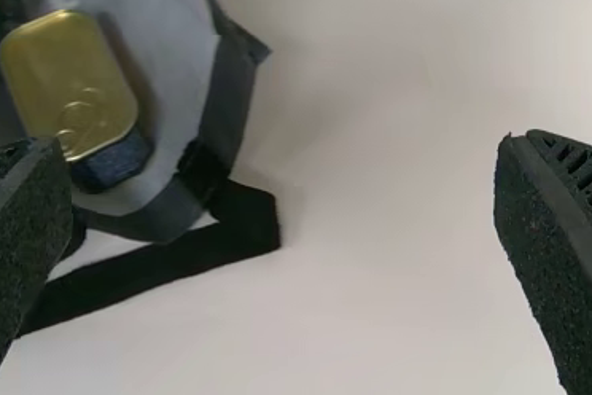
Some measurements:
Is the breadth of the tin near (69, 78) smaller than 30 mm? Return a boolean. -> false
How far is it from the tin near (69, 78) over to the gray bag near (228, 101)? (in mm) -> 93 mm
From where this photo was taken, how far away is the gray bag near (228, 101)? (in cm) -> 32.6 cm
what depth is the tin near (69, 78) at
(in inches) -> 13.5 in
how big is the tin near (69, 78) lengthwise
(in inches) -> 4.2 in
